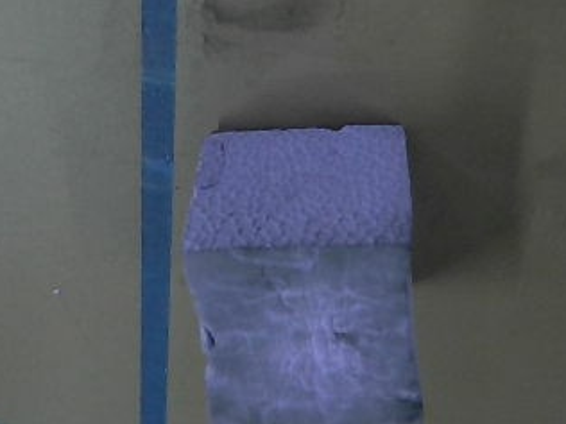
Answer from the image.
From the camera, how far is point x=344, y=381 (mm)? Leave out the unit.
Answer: 221
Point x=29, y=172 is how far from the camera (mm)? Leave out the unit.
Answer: 263
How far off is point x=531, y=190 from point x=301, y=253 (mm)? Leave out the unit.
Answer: 89
